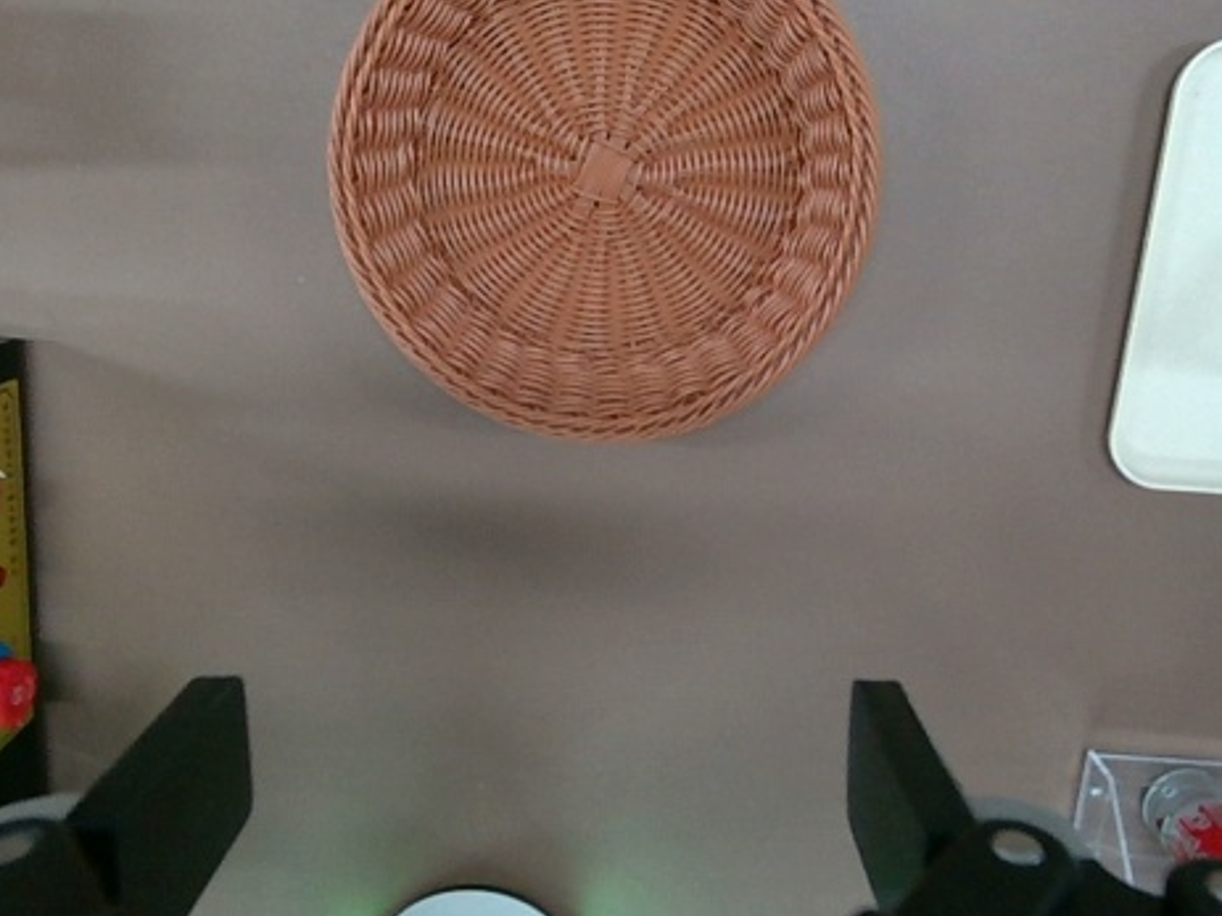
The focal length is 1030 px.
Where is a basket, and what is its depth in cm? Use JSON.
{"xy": [605, 117], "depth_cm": 57.8}
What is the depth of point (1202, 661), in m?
0.658
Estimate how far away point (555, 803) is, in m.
0.690
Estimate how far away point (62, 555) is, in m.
0.658
